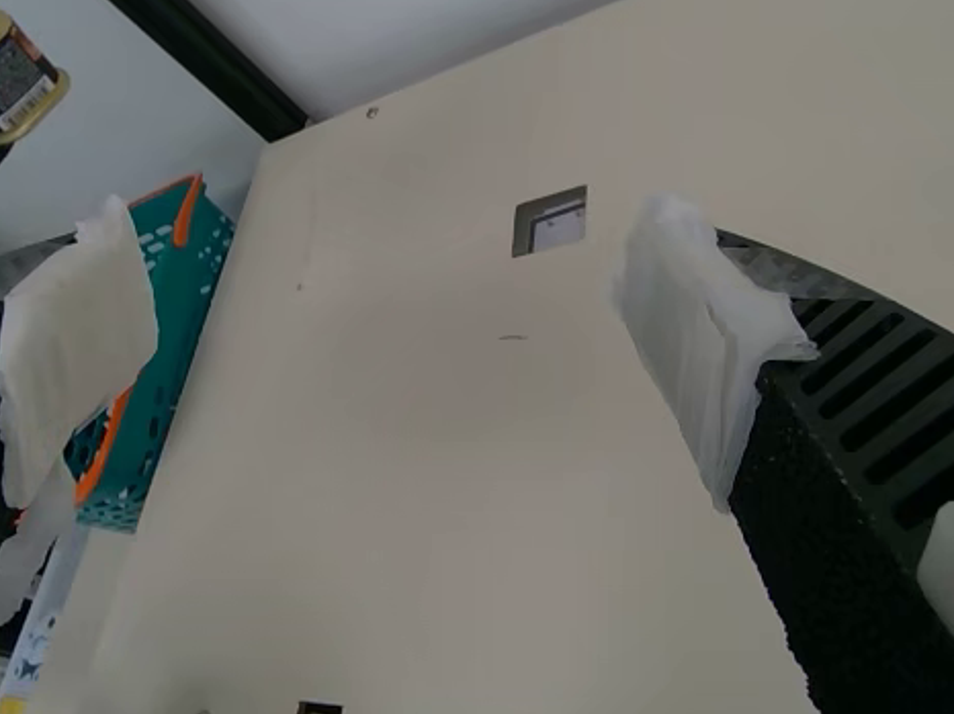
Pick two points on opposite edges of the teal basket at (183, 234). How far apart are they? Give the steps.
True size ≈ 36.9 cm
Opposite edges: (100, 525), (193, 177)
Apparent size = sqrt((193 - 100)^2 + (525 - 177)^2) = 360 px
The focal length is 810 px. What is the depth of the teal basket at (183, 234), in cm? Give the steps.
Depth = focal length * true size / apparent size = 810 * 36.9 / 360 = 83.0 cm
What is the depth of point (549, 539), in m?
0.475
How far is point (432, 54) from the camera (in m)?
0.842
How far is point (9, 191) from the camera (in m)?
1.161
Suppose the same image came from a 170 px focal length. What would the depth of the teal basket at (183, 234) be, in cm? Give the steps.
Depth = focal length * true size / apparent size = 170 * 36.9 / 360 = 17.4 cm
